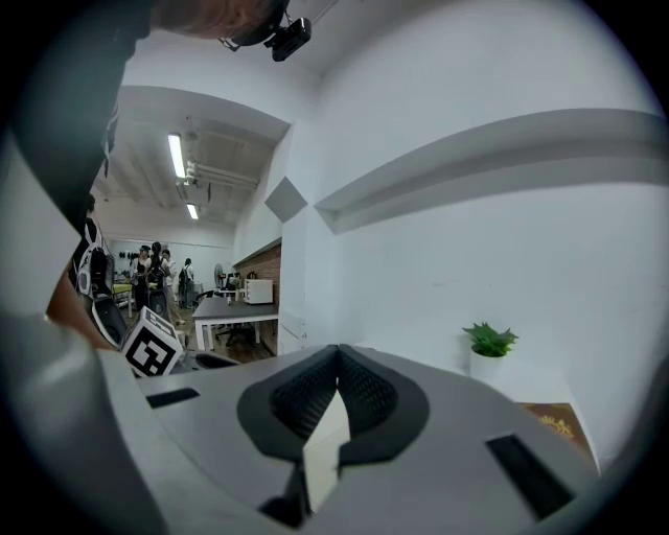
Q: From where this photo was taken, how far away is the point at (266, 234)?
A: Depth: 1.77 m.
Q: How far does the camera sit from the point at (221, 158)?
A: Roughly 2.20 m.
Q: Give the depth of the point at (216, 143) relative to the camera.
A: Approximately 1.86 m.
